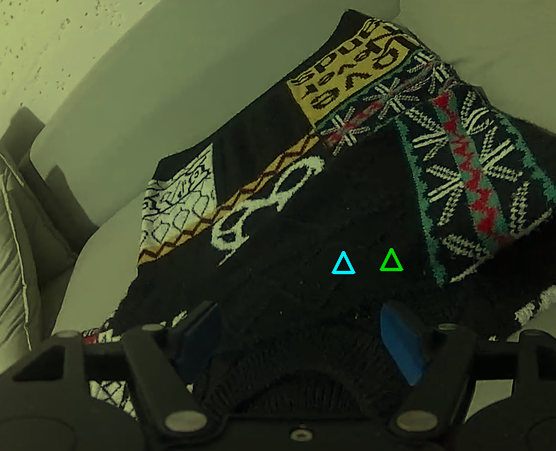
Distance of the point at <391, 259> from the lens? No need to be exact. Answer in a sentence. It's about 250 millimetres away.
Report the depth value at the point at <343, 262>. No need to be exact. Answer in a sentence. Its depth is about 281 millimetres.
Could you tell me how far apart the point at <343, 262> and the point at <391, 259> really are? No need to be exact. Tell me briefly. Close to 41 millimetres.
